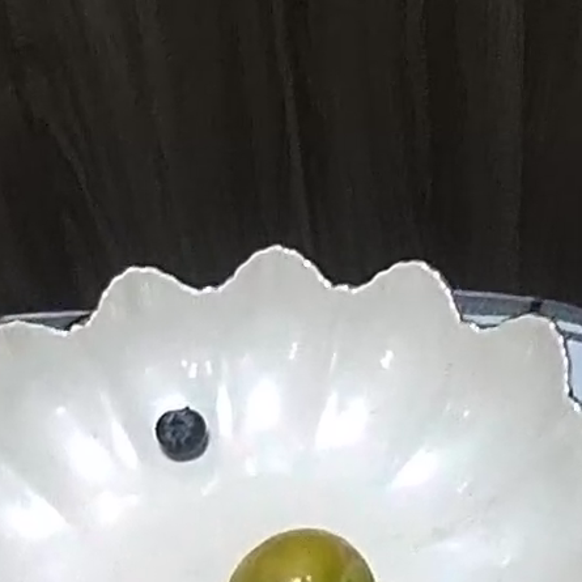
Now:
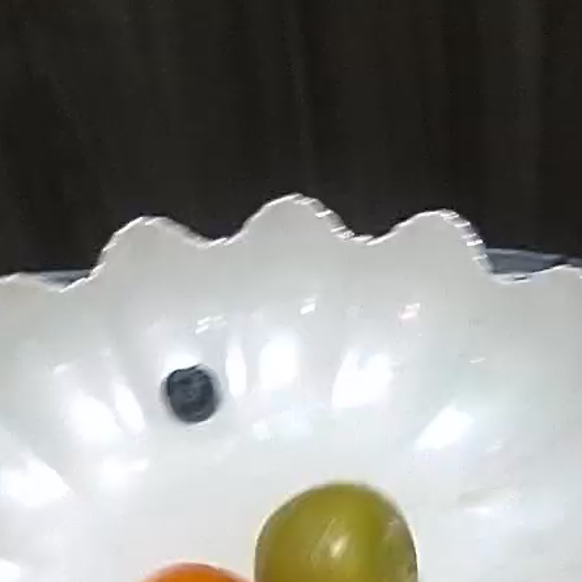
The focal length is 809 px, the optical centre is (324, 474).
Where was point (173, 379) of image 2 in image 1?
[165, 420]
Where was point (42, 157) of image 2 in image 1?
[41, 196]
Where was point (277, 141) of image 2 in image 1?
[268, 183]
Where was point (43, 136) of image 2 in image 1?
[43, 175]
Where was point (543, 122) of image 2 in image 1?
[525, 163]
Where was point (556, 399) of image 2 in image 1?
[521, 441]
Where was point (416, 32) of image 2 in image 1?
[403, 74]
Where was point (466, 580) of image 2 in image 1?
out of view
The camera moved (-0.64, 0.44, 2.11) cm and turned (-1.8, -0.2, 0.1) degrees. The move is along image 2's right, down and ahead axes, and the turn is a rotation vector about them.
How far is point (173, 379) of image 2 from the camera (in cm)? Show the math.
Same point in image 1: (165, 420)
Lens distortion: small
With the camera's turn undone = (165, 420) rotated by (1.8, 0.2, -0.1) degrees = (167, 395)
Shift in y = 395 - 379 = 16 px
Pixels from centre = 395 - 474 = -79 px
Depth = (focal length · move down - pixels from centre · move ahead) / shift = (809 · 0.44 - (-79) · 2.11) / 16 = (355.96 - (-166.69)) / 16 = 522.65 / 16 = 32.7 cm
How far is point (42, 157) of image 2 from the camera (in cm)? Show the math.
Same point in image 1: (41, 196)
Lens distortion: too large to triangulate
Estimated depth ≈ 57.0 cm
